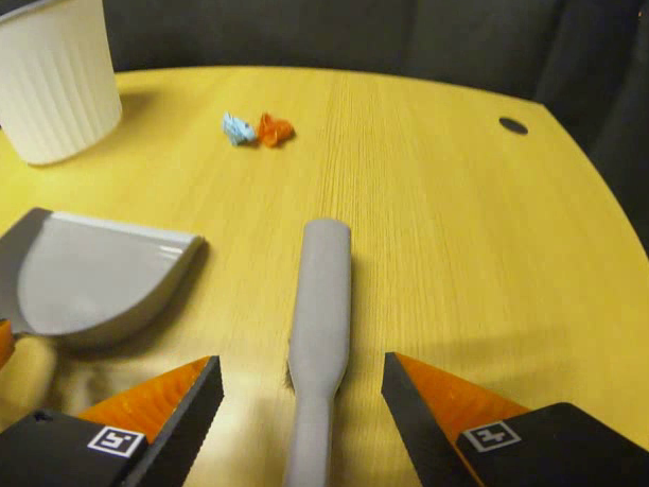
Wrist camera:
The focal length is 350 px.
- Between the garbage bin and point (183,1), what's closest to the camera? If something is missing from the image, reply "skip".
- The garbage bin
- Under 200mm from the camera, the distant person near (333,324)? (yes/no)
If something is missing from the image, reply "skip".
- skip
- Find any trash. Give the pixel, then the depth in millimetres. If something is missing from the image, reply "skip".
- (276,131), 414mm
